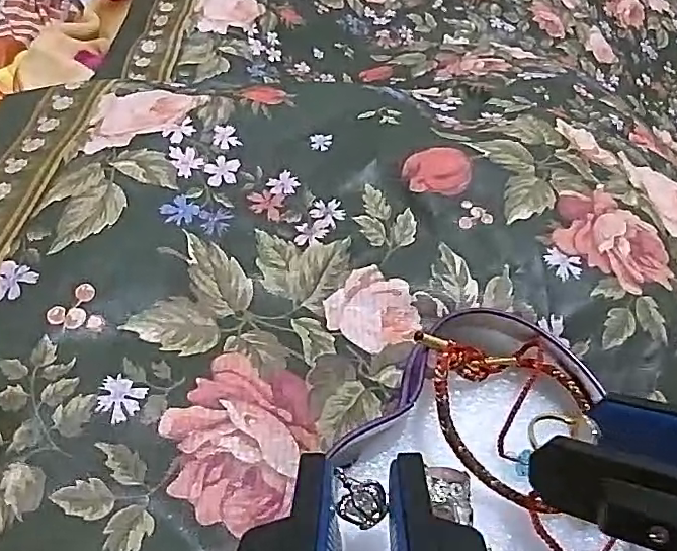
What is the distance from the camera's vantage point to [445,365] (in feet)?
0.554

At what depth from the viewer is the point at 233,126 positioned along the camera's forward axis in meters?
0.254

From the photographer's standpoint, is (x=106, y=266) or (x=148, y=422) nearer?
(x=148, y=422)

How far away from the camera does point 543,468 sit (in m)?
0.139

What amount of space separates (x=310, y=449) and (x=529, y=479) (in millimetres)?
62

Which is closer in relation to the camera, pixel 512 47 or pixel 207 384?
pixel 207 384

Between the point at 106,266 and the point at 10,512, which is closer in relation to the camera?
the point at 10,512

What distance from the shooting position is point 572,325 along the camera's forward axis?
0.697 ft

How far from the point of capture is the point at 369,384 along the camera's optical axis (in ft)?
0.623

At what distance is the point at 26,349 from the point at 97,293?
3.0 centimetres

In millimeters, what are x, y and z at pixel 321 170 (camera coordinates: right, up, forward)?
(-7, 42, 248)

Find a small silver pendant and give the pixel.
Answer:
(364,503)

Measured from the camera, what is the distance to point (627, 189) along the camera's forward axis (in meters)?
0.270

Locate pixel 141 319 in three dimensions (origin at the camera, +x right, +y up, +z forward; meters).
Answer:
(-0.062, -0.013, 0.188)

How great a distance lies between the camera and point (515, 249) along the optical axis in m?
0.225

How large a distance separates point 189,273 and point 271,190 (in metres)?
0.054

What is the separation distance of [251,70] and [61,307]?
294mm

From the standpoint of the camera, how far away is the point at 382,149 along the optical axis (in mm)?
252
